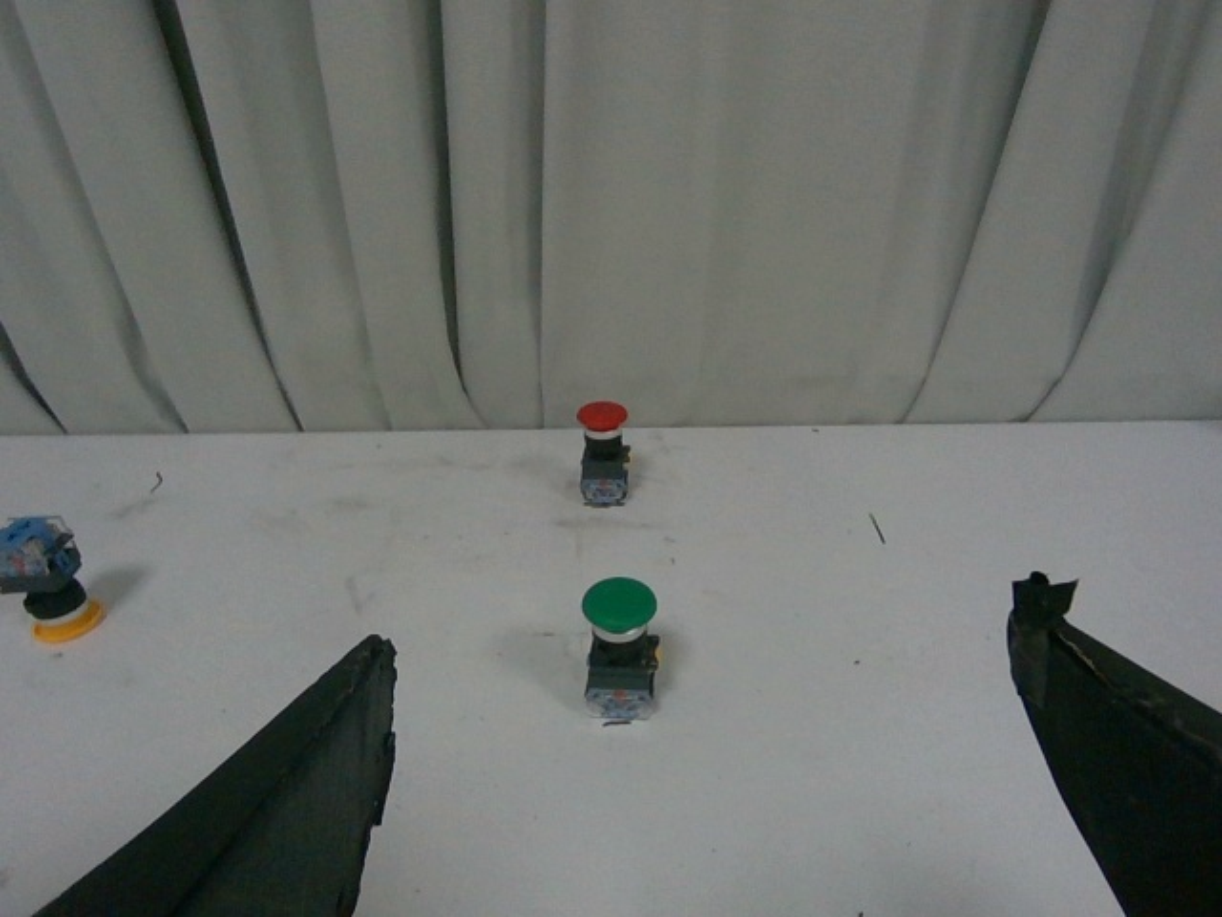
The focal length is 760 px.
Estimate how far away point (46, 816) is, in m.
0.376
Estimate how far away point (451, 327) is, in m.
0.646
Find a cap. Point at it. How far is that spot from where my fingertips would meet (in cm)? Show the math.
Where the fingertips would meet: pixel (671, 638), depth ≈ 10.0 cm
Cap: pixel (617, 602), depth ≈ 38.9 cm
Ahead = object depth - fingertip depth = 38.9 - 10.0 = 28.9 cm
Right of the fingertips ≈ -0.5 cm
Down from the fingertips ≈ 4.6 cm
Total distance = sqrt(ahead^2 + right^2 + down^2) = sqrt(28.9^2 + (-0.5)^2 + 4.6^2) = 29.3 cm
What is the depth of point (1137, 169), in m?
0.555
